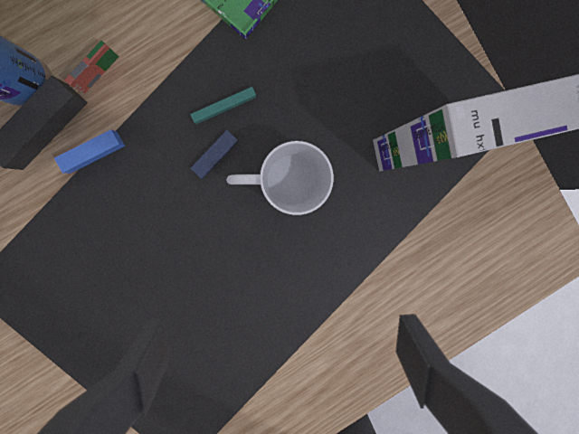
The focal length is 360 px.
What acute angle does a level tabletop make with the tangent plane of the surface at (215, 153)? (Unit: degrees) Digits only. 1
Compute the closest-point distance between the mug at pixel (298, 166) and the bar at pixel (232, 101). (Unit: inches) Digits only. 3
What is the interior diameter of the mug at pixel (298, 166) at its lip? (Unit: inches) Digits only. 3
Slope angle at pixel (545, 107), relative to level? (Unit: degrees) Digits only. 0
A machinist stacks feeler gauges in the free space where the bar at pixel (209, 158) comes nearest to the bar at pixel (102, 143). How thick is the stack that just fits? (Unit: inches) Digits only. 3
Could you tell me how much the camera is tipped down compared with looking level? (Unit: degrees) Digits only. 85
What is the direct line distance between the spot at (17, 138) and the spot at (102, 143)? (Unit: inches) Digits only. 3
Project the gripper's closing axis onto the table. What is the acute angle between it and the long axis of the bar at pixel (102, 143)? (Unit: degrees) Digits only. 27
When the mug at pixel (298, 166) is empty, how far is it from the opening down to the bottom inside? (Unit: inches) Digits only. 3
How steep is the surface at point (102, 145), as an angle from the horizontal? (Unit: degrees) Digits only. 1
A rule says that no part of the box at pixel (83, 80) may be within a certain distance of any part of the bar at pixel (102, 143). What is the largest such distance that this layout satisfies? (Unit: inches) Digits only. 2
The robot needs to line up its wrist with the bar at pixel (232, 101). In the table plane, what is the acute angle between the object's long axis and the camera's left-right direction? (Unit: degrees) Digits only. 25
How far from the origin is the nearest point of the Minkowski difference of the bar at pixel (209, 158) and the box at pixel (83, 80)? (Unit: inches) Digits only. 6
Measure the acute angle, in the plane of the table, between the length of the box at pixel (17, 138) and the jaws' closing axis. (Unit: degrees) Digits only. 45
